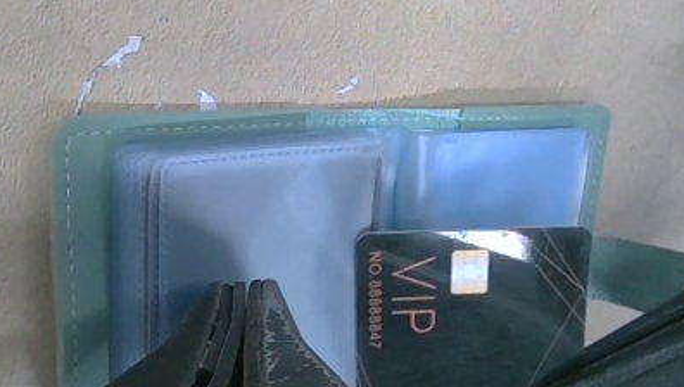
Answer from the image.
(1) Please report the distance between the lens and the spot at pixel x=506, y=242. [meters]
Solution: 0.169 m.
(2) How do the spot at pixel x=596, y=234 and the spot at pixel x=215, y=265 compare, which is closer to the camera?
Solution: The spot at pixel x=215, y=265.
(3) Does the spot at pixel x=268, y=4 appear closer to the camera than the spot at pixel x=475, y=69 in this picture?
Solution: Yep.
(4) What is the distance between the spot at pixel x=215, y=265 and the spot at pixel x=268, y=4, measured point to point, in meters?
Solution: 0.057 m.
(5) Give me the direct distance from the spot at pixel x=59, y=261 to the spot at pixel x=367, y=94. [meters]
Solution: 0.080 m.
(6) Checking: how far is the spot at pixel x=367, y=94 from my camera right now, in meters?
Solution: 0.179 m.
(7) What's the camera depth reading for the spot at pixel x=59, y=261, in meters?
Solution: 0.143 m.
